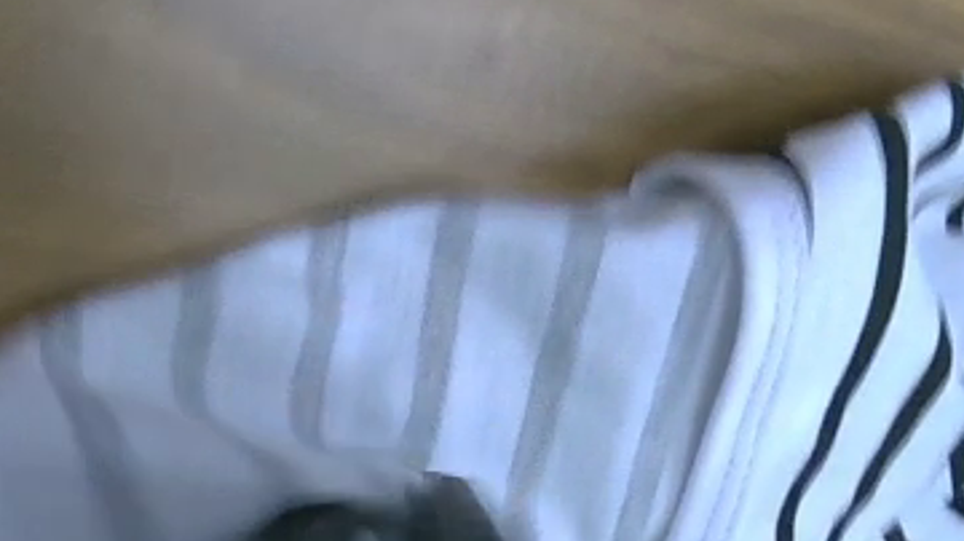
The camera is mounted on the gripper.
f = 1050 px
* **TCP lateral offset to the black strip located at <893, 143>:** Right by 8.2 cm
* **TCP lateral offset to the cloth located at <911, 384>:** Right by 9.2 cm
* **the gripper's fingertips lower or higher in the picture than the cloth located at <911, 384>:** Lower
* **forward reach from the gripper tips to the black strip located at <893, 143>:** 5.6 cm
